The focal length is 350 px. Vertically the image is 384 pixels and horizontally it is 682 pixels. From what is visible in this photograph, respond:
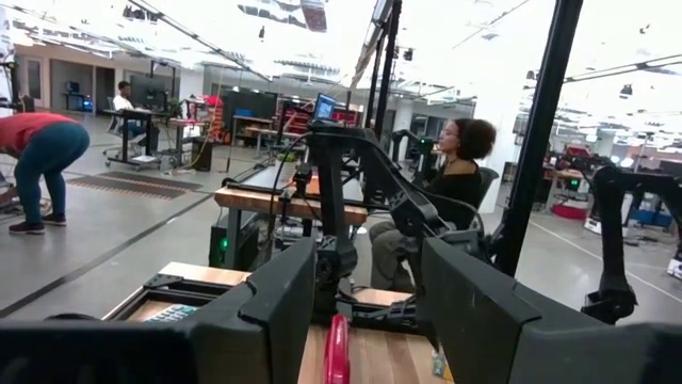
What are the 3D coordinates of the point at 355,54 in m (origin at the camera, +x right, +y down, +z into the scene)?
(0.180, -2.054, 5.067)

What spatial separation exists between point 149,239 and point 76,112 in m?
3.658

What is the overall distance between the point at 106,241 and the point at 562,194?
6271 millimetres

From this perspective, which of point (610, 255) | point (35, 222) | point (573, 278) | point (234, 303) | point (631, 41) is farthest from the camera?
point (631, 41)

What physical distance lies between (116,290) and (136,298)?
77.04 inches

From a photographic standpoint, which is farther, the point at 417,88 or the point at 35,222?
the point at 417,88

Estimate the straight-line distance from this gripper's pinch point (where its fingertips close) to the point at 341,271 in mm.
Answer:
624

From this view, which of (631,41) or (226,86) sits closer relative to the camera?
(631,41)

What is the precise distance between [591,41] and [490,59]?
1125mm

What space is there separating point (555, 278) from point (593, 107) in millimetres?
2670

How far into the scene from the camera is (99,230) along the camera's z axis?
10.337ft

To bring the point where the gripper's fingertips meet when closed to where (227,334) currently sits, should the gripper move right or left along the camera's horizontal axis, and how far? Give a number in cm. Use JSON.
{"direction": "left", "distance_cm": 2.4}

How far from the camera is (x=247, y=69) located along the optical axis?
204.40 inches

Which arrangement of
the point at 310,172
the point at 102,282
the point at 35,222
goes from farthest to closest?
the point at 35,222 > the point at 102,282 > the point at 310,172

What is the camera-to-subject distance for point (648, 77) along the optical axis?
4.340 metres

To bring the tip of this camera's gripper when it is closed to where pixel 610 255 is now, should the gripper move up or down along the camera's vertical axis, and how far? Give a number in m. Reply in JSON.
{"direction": "down", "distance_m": 0.112}

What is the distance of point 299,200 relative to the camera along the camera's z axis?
181.8cm

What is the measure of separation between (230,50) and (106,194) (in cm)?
263.0

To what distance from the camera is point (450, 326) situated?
8.6 centimetres

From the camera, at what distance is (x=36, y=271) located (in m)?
2.360

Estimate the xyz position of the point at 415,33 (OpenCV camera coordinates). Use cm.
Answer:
(99.4, -222.3, 474.6)

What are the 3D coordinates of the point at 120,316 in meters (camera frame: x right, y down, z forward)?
(-0.416, 0.228, 0.639)

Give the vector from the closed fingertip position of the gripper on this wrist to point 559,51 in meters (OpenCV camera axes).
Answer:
(0.389, -0.282, 0.519)

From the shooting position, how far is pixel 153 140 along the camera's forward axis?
5.473 metres

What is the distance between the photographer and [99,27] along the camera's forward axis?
4892 mm

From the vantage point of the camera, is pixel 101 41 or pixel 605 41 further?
pixel 101 41

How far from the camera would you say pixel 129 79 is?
5.167m
